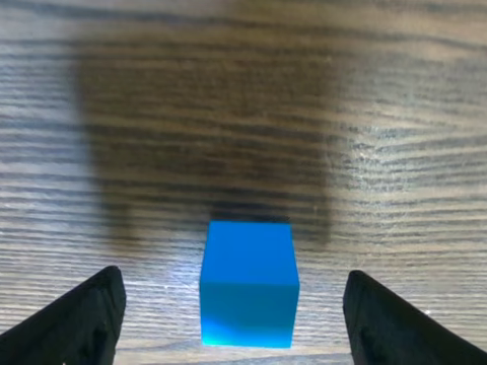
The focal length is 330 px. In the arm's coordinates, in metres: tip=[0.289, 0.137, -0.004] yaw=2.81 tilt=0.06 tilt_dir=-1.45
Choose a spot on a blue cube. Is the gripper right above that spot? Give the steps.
Blue cube: pixel (250, 273)
Spot straight below the gripper: (232, 288)
Gap right in the image ≈ 0.005 m
Gap up in the image ≈ 0.013 m
Image right, in the arm's axes = (cos(yaw), sin(yaw)) = (cos(2.81), sin(2.81)) = (-0.946, 0.326)
Image up, in the arm's axes = (-sin(yaw), cos(yaw)) = (-0.326, -0.946)
Move = gap right · image right + gap up · image up = 0.005 · (-0.946, 0.326) + 0.013 · (-0.326, -0.946) = (-0.009, -0.011) m
Target = tip + move = (0.289, 0.137) + (-0.009, -0.011) = (0.280, 0.126) m
Distance to move = √((-0.009)² + (-0.011)²) = 0.014 m
Lined up (within 0.02 m)? 0.014 < 0.02, so yes
